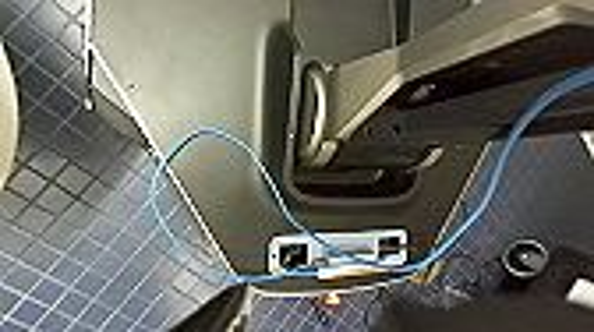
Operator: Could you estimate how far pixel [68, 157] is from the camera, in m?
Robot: 0.615
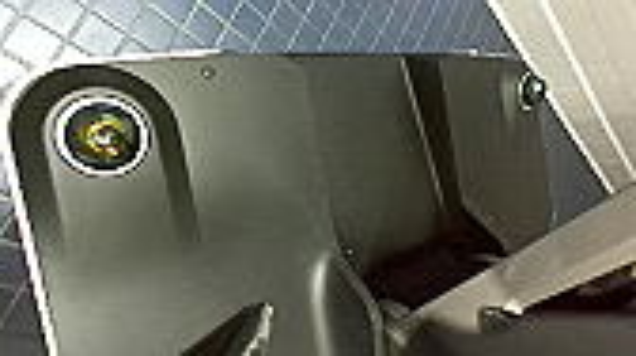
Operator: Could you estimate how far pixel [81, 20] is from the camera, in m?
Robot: 0.446
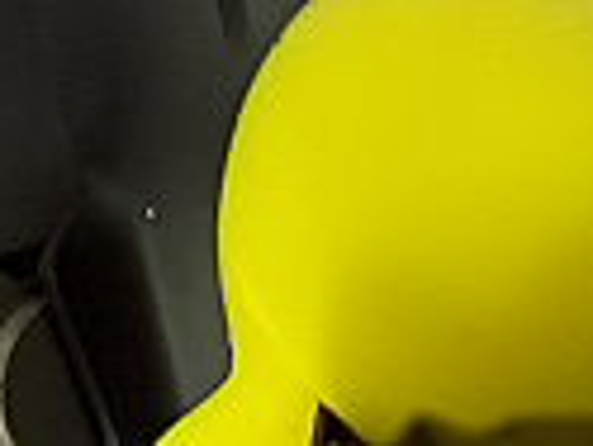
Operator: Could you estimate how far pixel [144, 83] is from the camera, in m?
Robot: 0.235
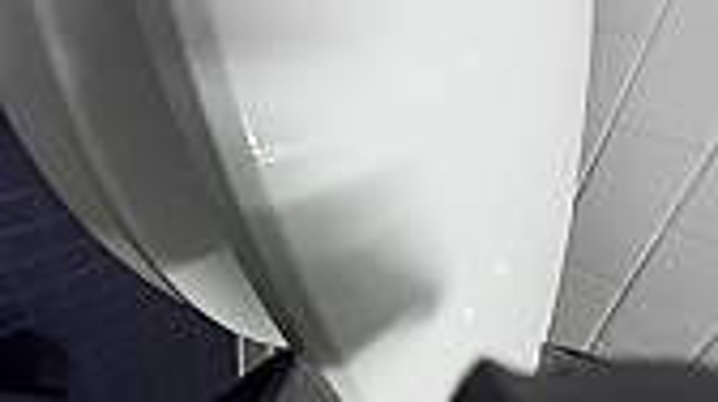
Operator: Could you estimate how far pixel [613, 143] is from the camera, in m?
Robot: 0.370
